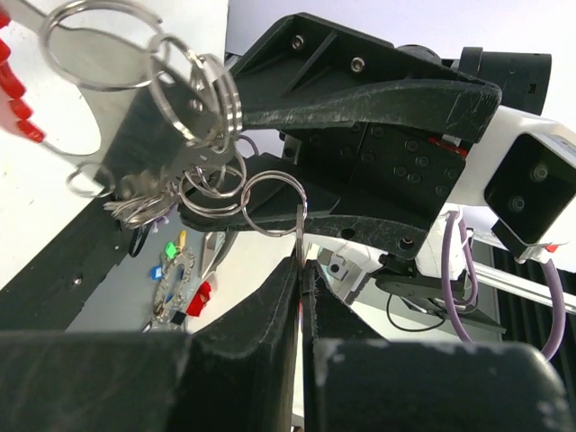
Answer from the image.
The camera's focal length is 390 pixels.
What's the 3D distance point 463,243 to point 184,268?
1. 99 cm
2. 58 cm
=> 2
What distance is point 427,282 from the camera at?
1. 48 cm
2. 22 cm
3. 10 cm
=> 1
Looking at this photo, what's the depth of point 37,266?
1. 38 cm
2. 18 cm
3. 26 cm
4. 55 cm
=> 1
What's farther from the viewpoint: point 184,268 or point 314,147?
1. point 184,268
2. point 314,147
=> 1
